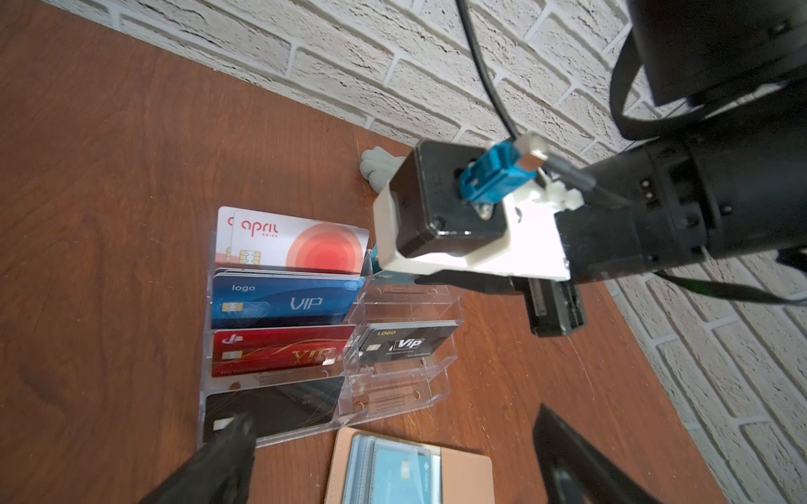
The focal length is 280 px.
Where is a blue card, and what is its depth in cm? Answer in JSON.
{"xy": [253, 301], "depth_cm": 17.5}
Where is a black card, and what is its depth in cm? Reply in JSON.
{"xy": [292, 406], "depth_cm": 19.9}
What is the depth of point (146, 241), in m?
0.23
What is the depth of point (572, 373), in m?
0.43
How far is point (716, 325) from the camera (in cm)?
53.1
